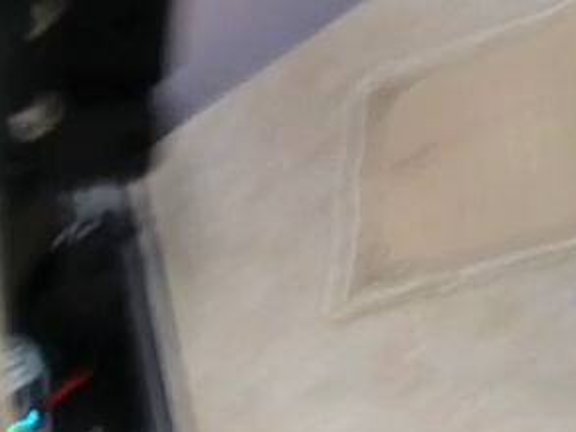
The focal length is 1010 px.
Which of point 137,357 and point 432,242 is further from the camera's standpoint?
point 137,357

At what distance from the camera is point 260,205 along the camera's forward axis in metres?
0.61

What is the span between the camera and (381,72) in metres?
0.64

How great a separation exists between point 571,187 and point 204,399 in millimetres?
217

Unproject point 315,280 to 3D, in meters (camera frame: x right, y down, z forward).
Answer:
(0.015, 0.035, 0.543)

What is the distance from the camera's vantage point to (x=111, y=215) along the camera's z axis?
0.67m

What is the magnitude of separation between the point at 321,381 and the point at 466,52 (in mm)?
231

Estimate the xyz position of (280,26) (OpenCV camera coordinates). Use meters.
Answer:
(-0.006, -0.142, 0.755)

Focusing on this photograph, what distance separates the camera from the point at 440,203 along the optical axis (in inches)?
20.91

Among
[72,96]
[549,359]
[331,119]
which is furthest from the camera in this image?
[331,119]

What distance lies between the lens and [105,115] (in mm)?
199

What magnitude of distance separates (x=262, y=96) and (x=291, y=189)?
110mm

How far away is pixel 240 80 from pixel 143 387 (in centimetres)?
29.9

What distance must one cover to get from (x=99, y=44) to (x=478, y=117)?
0.39m

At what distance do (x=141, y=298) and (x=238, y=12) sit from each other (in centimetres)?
24.3

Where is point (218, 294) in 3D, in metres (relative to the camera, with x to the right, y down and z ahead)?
(-0.040, 0.045, 0.578)

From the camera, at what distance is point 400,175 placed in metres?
0.56

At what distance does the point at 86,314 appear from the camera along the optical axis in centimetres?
58.7

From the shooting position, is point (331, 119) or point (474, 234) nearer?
point (474, 234)

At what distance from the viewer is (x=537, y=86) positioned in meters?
0.55

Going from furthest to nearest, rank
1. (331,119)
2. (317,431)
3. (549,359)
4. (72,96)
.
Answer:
1. (331,119)
2. (317,431)
3. (549,359)
4. (72,96)

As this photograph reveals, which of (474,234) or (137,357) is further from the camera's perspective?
(137,357)

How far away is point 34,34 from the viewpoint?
0.483 ft
